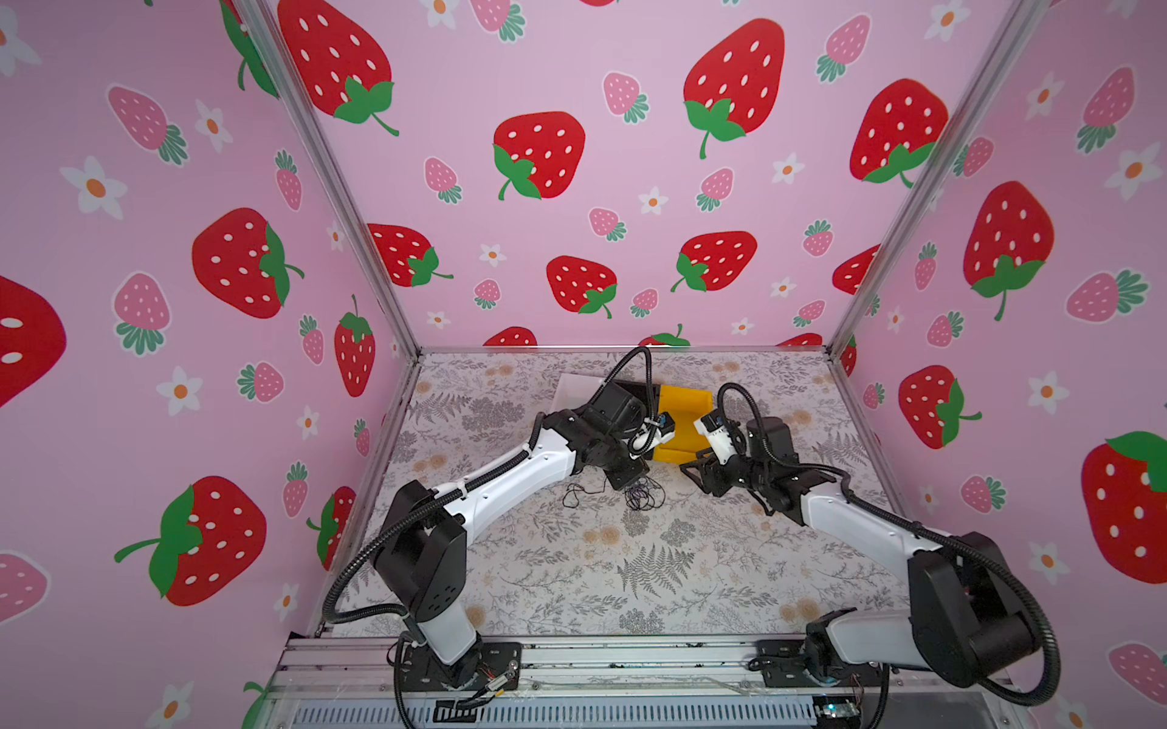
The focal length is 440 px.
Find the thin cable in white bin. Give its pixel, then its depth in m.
(570, 499), 0.953 m
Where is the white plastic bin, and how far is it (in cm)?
(575, 388), 108.4 cm
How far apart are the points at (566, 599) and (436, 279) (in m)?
0.791
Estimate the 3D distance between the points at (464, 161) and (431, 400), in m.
0.562
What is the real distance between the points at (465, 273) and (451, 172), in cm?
24.3
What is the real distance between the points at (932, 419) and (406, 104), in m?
1.191
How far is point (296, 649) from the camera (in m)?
0.785
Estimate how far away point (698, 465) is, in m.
0.797
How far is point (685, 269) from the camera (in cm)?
108.2
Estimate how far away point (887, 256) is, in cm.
101.9
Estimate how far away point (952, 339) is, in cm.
85.8
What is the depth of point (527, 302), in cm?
115.7
